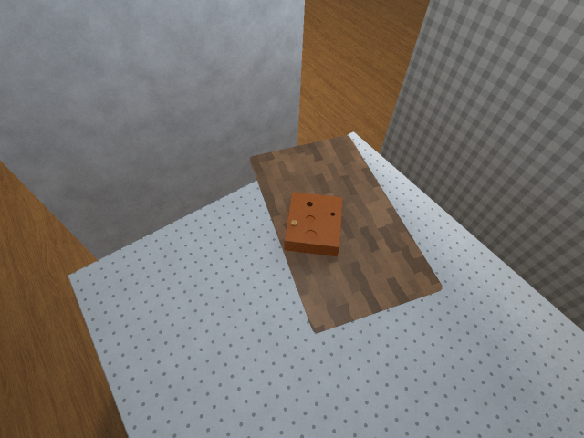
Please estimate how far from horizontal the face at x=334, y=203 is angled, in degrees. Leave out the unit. 0
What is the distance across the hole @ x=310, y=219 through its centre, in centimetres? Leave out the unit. 2.3
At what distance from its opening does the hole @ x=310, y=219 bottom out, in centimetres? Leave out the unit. 0.5
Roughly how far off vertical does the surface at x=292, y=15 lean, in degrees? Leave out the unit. 0
